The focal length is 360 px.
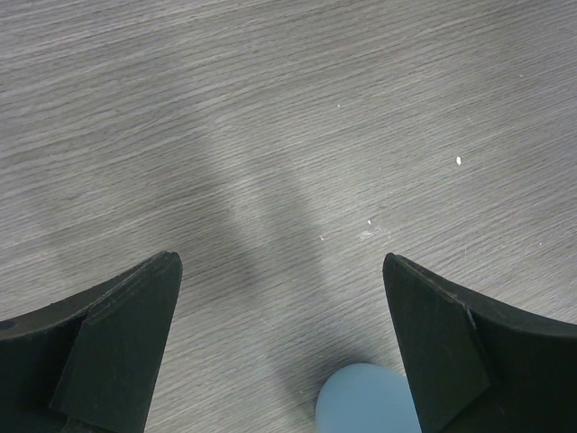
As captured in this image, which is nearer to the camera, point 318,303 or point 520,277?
point 318,303

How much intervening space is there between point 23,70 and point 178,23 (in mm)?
87

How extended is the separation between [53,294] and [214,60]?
0.530 feet

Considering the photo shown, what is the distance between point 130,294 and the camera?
9.7 centimetres

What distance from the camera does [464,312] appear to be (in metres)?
0.09

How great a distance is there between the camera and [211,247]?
0.21 meters

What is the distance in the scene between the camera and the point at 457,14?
0.802 feet

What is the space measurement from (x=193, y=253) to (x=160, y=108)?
8.6 centimetres

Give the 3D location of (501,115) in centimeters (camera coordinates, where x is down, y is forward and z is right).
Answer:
(-7.6, 25.7, 15.6)

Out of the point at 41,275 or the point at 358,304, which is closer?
the point at 41,275

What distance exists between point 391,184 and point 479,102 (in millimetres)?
91

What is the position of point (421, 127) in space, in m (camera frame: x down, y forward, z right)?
(-0.062, 0.242, 0.091)

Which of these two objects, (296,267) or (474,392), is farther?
(296,267)

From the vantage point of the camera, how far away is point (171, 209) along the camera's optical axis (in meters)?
0.21

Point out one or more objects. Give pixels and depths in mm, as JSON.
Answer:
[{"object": "table", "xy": [270, 108], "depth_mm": 218}]

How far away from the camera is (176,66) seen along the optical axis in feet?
0.67

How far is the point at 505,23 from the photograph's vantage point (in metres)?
0.25

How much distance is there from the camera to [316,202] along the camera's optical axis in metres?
0.23
